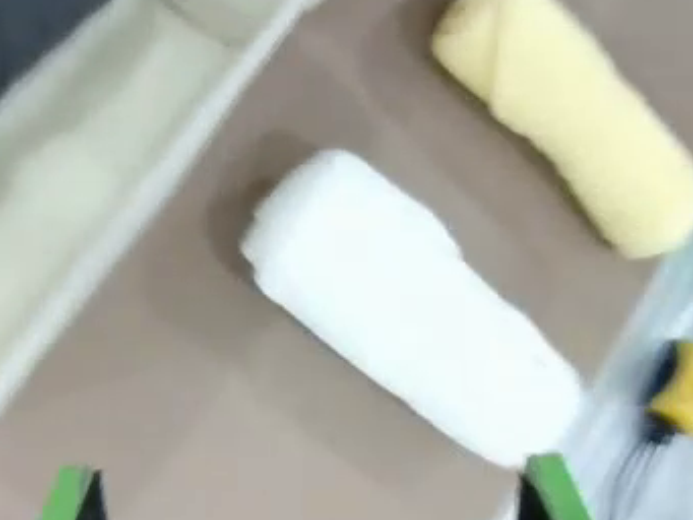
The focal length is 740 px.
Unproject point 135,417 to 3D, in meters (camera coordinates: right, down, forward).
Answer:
(-0.113, 0.085, 0.379)

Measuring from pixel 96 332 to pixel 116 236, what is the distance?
14.0cm

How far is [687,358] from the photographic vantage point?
27.04 inches

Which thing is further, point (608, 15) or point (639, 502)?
point (639, 502)

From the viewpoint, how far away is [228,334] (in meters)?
0.402

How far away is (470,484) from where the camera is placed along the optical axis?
1.519 ft

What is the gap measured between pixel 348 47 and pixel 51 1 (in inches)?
7.47

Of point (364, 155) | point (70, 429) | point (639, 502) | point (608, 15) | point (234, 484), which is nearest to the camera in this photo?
point (70, 429)

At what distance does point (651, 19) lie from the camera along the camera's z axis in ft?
1.765

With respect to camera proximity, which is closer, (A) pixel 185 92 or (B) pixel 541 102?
(A) pixel 185 92

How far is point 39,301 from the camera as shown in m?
0.355

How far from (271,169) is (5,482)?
0.227 m

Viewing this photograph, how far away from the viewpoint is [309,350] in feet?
1.379

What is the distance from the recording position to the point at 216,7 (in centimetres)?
36.0

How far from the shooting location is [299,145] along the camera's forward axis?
421mm

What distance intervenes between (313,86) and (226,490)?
0.783 ft

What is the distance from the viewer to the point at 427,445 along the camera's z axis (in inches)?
17.74

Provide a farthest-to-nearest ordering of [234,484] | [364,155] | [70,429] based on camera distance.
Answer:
[364,155] > [234,484] > [70,429]

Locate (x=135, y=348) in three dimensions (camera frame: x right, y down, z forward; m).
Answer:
(-0.113, 0.047, 0.380)

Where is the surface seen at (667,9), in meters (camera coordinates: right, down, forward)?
(0.267, -0.207, 0.546)

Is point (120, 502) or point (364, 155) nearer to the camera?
point (120, 502)

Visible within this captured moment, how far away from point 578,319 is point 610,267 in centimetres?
4.9

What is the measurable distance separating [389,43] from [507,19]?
77mm
